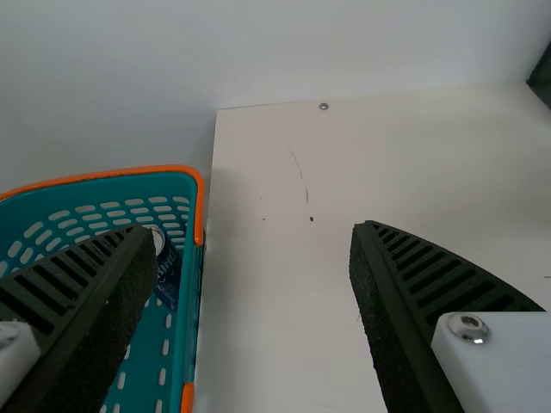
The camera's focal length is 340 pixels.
How much distance separates the camera from pixel (100, 81)? Roughly 49.3 centimetres
pixel (473, 206) or pixel (72, 268) nearer to camera Pixel (72, 268)
Given 12 centimetres, is pixel (259, 396) nearer the camera than that? Nope
What depth does the camera see pixel (233, 306) at? Roughly 35.3 centimetres
Estimate how far from the lens pixel (256, 262) is. Roughly 38.1 centimetres
How far away from the viewer does pixel (77, 251) sit? Roughly 9.6 centimetres
